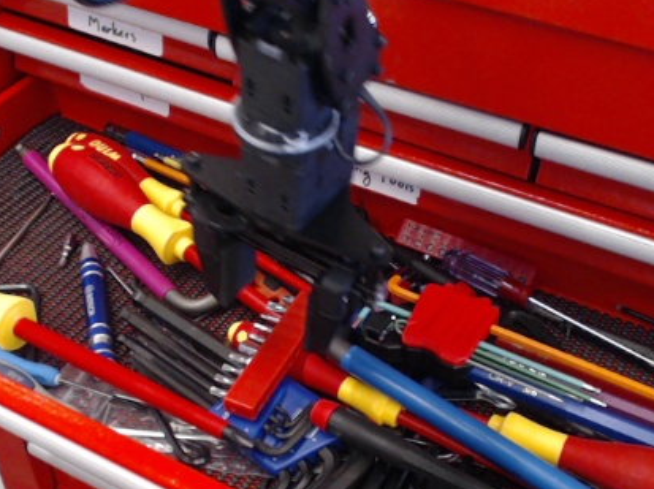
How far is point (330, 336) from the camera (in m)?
0.413
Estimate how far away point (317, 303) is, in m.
0.398
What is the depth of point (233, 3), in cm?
32.8
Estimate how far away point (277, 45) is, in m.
0.325
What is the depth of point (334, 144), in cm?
37.5
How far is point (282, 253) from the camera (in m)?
0.406
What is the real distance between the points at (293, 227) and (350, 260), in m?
0.027
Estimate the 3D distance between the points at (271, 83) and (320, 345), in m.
0.126
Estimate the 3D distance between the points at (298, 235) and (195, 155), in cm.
6.2
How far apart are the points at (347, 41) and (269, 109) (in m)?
0.037
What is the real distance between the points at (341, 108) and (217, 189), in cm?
7.4
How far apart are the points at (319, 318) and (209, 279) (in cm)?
6.0
